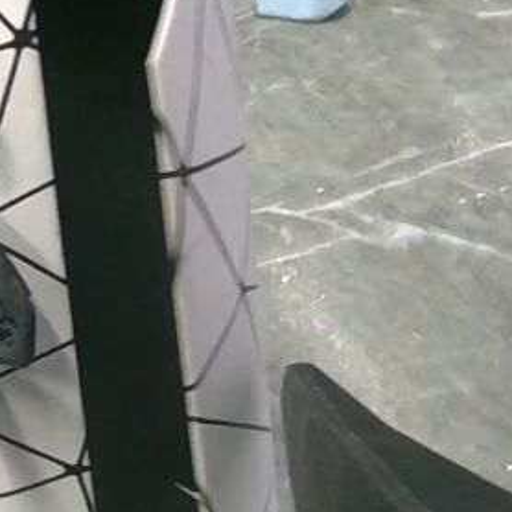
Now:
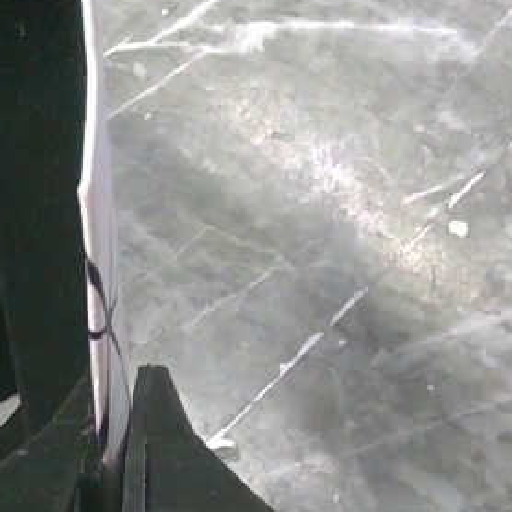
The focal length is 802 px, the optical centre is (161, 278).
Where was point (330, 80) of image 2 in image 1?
[465, 294]
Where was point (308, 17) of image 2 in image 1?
[454, 232]
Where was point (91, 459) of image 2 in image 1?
on the gripper
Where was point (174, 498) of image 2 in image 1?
on the gripper
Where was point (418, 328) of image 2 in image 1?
out of view
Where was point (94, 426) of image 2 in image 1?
on the gripper
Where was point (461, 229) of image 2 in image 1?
out of view
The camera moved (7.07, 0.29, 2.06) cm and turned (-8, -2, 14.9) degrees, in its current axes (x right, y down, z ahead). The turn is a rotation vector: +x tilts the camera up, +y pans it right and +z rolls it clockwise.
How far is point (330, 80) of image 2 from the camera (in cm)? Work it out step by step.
In image 1: (465, 294)
Lens distortion: small
Without the rotation = (465, 294) rotated by (8, 2, -14.9) degrees = (481, 97)
Disparity in x = 481 - 330 = 151 px
Pixels from centre = 481 - 161 = 320 px
Depth = (focal length * move right - pixels from centre * move ahead) / disparity = (802 * 7.07 - 320 * 2.06) / 151 = (5670.14 - 659.2) / 151 = 5010.94 / 151 = 33.2 cm
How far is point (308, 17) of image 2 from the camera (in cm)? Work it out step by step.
In image 1: (454, 232)
Lens distortion: small
Without the rotation = (454, 232) rotated by (8, 2, -14.9) degrees = (456, 37)
Disparity in x = 456 - 308 = 148 px
Pixels from centre = 456 - 161 = 295 px
Depth = (focal length * move right - pixels from centre * move ahead) / disparity = (802 * 7.07 - 295 * 2.06) / 148 = (5670.14 - 607.7) / 148 = 5062.44 / 148 = 34.2 cm
